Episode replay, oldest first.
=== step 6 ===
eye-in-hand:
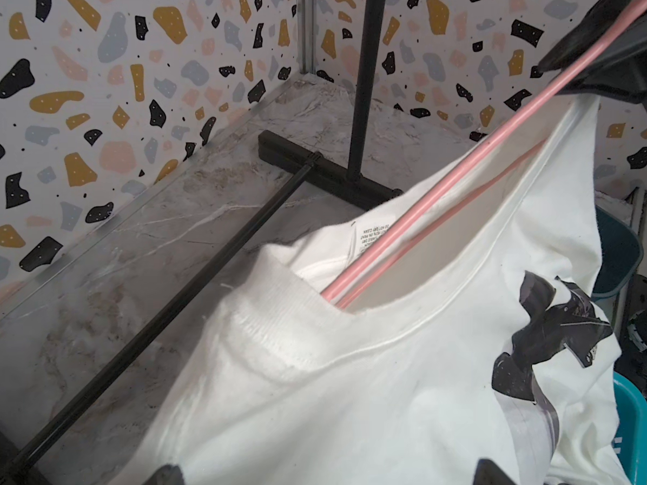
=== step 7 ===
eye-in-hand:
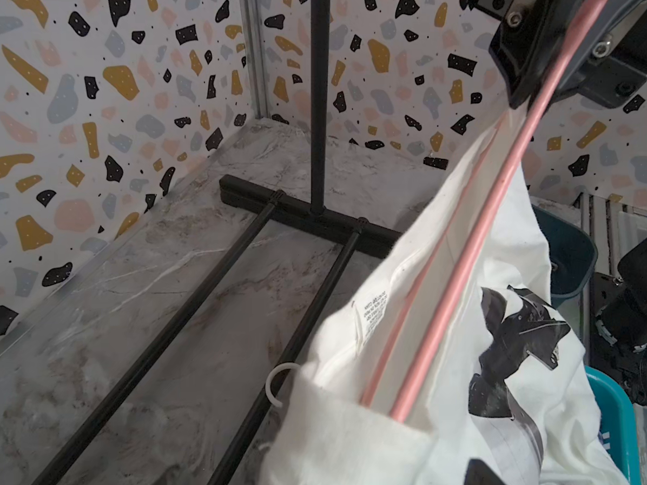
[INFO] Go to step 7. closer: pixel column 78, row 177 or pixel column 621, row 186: Pixel column 78, row 177
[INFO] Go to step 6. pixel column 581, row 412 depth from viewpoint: 0.29 m
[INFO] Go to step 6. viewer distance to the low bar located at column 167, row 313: 0.47 m
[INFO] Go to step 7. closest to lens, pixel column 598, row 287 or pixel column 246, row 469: Pixel column 246, row 469
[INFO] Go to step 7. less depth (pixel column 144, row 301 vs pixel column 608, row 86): Pixel column 608, row 86
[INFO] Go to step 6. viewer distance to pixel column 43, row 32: 0.45 m
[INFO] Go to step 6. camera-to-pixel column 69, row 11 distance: 0.47 m
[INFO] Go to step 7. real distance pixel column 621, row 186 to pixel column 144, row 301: 0.87 m
